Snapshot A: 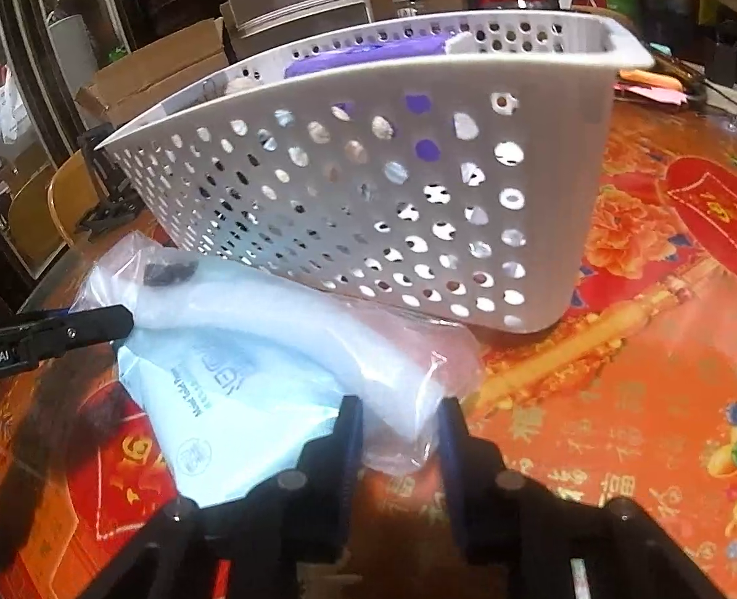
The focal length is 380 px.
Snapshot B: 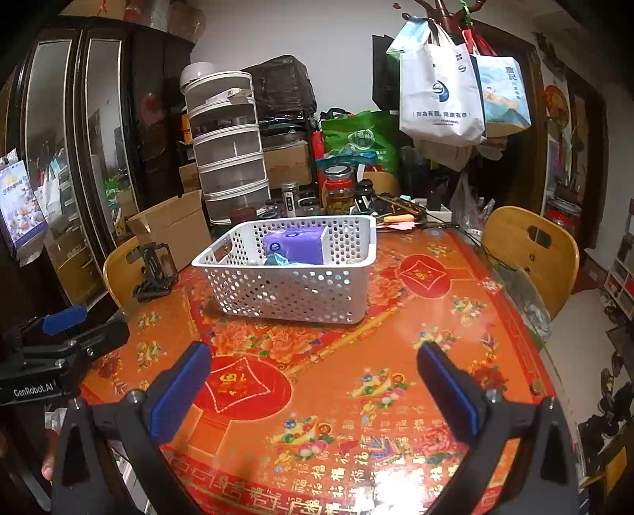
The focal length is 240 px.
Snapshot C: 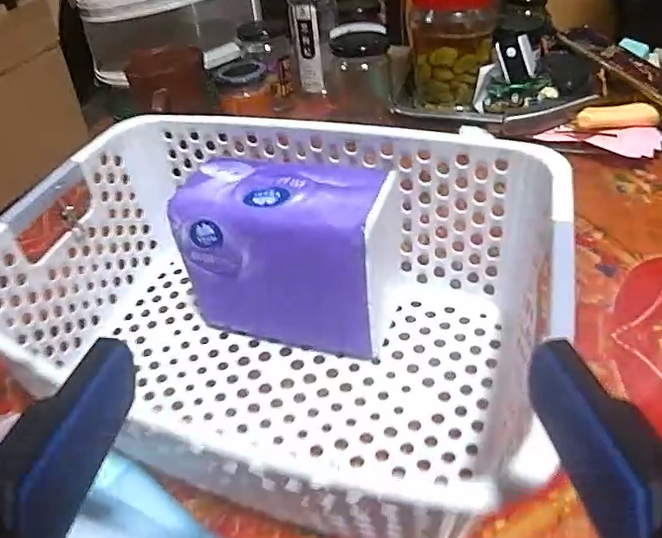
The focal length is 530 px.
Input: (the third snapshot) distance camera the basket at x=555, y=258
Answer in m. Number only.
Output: 0.208
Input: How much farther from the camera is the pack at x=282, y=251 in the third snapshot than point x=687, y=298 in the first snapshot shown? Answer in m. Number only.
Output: 0.132
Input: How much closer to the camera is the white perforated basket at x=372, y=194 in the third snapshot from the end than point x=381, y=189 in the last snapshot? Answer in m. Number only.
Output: 0.160
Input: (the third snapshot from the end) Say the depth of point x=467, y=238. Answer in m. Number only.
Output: 0.123
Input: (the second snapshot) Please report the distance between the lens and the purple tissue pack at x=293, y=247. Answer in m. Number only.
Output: 0.457
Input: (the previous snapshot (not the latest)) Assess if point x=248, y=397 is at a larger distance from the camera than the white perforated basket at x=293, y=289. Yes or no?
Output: no
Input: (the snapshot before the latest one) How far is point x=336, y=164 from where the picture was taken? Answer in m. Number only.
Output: 1.144
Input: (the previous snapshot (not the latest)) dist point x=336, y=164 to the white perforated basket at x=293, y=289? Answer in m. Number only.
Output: 0.984
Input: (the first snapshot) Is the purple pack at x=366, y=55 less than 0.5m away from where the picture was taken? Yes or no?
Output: yes
